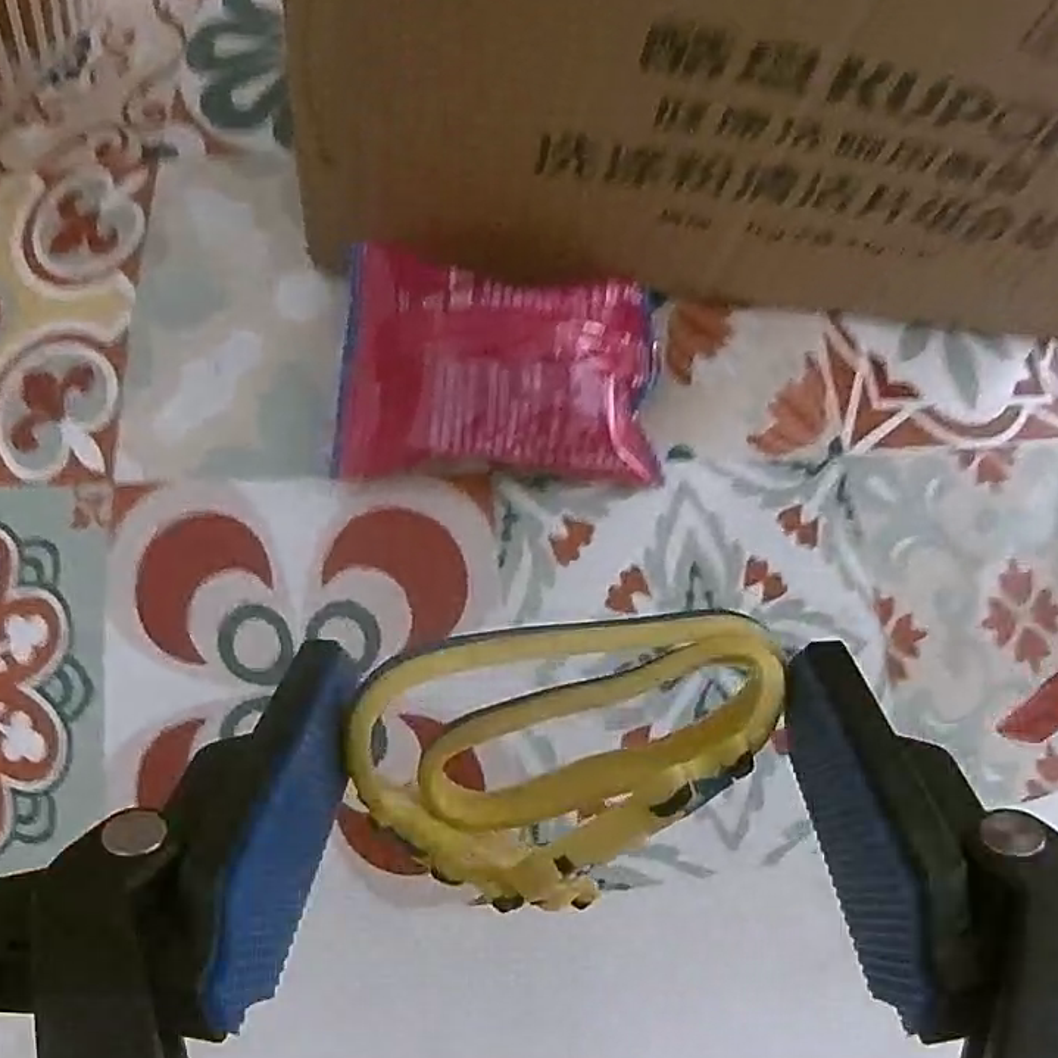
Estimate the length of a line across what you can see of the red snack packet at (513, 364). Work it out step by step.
Physical size ≈ 7.4 cm
Endpoints: (344, 360), (653, 368)
Size in the image = sqrt((653 - 344)^2 + (368 - 360)^2) = 309 px
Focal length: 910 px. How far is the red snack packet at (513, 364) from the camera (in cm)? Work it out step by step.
Distance = focal length * physical size / size in the image = 910 * 7.4 / 309 = 21.8 cm
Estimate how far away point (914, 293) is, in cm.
23.2
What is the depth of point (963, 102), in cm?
16.4
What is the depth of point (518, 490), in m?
0.214
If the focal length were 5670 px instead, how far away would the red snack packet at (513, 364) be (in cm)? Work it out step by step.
Distance = focal length * physical size / size in the image = 5670 * 7.4 / 309 = 135.8 cm
